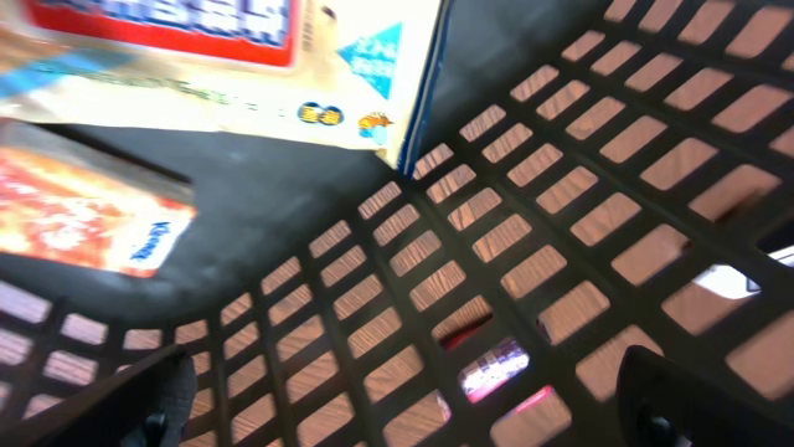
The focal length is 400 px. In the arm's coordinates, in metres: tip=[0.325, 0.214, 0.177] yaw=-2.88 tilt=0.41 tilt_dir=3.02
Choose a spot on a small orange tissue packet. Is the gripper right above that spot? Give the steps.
Small orange tissue packet: pixel (97, 212)
Spot straight below the gripper: (289, 134)
Error right in the picture ≈ -0.087 m
Error up in the picture ≈ -0.011 m
Picture right, in the arm's axes = (cos(yaw), sin(yaw)) = (cos(-2.88), sin(-2.88)) = (-0.966, -0.259)
Picture up, in the arm's axes = (-sin(yaw), cos(yaw)) = (0.259, -0.966)
Move = error right × picture right + error up × picture up = -0.087 × (-0.966, -0.259) + (-0.011) × (0.259, -0.966) = (0.081, 0.033) m
New position = tip + move = (0.325, 0.214) + (0.081, 0.033) = (0.406, 0.247) m
Distance to move = √(0.081² + 0.033²) = 0.087 m
Lined up (within 0.02 m)? 0.087 ≥ 0.02, so no
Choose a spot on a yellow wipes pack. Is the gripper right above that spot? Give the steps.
Yellow wipes pack: pixel (302, 70)
Spot straight below the gripper: (289, 134)
Error right in the picture ≈ 0.004 m
Error up in the picture ≈ 0.041 m
Picture right, in the arm's axes = (cos(yaw), sin(yaw)) = (cos(-2.88), sin(-2.88)) = (-0.966, -0.259)
Picture up, in the arm's axes = (-sin(yaw), cos(yaw)) = (0.259, -0.966)
Move = error right × picture right + error up × picture up = 0.004 × (-0.966, -0.259) + 0.041 × (0.259, -0.966) = (0.007, -0.041) m
New position = tip + move = (0.325, 0.214) + (0.007, -0.041) = (0.332, 0.173) m
Distance to move = √(0.007² + (-0.041)²) = 0.042 m
Lined up (within 0.02 m)? 0.042 ≥ 0.02, so no
